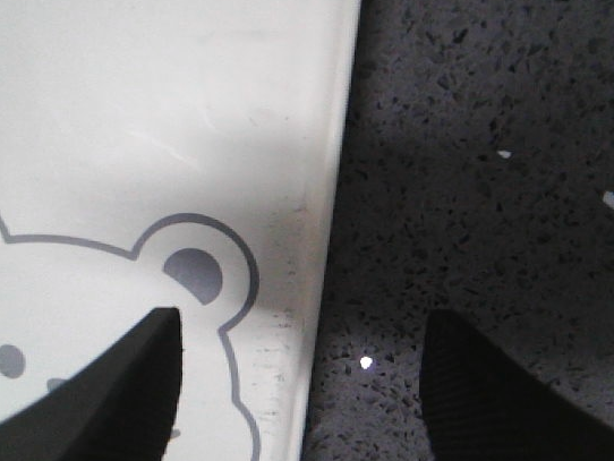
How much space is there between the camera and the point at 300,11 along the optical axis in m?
0.14

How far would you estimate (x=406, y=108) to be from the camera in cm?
14.2

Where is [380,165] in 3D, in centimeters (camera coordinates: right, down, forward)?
(1.9, -1.7, 14.7)

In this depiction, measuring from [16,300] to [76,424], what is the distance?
106 mm

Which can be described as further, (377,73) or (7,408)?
(7,408)

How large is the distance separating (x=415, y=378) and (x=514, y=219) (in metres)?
0.05

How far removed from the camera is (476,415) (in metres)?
0.09

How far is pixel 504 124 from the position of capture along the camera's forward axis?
0.14 m

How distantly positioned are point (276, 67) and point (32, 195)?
78mm

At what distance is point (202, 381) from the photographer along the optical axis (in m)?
0.17

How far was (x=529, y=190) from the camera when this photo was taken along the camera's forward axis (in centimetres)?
14.4

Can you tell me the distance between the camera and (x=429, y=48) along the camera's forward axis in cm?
13.6

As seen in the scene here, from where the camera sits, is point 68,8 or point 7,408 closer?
point 68,8

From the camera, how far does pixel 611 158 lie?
0.14 m

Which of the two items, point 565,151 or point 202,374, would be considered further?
point 202,374

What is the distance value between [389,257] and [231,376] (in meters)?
0.06

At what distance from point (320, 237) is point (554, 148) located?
2.47 inches

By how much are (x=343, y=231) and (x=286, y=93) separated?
4.0cm

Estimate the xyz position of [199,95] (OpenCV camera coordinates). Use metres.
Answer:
(-0.028, -0.035, 0.145)

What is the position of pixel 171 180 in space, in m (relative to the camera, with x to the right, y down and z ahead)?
(-0.037, -0.013, 0.151)

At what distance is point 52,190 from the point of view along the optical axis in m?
0.16
